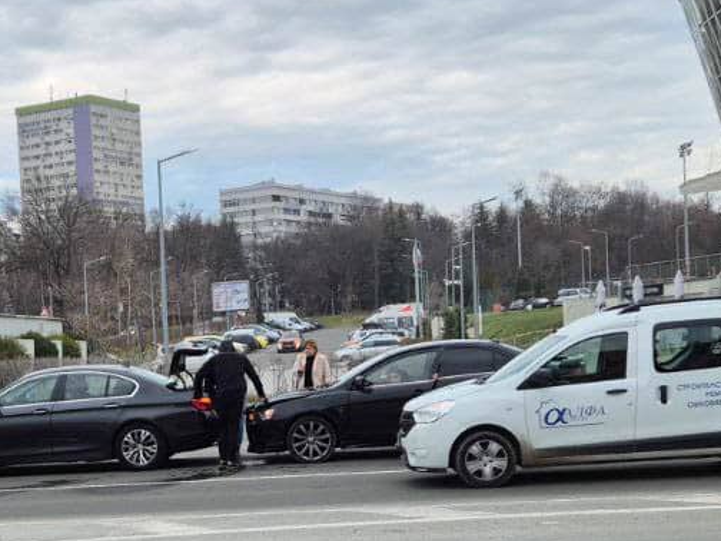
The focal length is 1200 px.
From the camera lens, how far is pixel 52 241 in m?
78.2

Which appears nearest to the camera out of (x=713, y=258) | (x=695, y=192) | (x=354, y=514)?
(x=354, y=514)

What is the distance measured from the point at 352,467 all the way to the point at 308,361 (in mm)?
3692

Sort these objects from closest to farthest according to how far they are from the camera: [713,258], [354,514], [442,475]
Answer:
[354,514] → [442,475] → [713,258]

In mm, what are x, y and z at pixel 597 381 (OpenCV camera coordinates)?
(2418, 1140, 12564)

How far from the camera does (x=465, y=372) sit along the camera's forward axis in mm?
16125

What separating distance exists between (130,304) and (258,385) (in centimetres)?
4645

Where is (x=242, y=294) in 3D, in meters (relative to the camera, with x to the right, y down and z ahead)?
(-6.33, 1.26, 63.42)

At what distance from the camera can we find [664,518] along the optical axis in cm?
1031

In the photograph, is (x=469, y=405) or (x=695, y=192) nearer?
(x=469, y=405)

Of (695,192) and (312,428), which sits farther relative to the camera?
(695,192)

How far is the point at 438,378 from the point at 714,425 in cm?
428

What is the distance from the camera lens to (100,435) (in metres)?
16.0

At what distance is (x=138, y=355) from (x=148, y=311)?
12.8 m

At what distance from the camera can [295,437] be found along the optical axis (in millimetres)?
15960

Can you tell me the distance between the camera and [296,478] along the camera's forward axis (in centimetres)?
1437

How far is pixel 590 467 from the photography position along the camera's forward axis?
46.6 ft

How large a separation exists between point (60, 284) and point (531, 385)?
6842cm

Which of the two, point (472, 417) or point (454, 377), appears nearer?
point (472, 417)

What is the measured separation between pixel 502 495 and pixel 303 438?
14.4 ft

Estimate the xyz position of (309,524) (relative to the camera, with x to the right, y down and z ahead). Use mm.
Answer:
(-467, 2280, 10782)

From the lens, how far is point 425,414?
41.8 feet

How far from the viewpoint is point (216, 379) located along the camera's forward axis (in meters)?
15.1
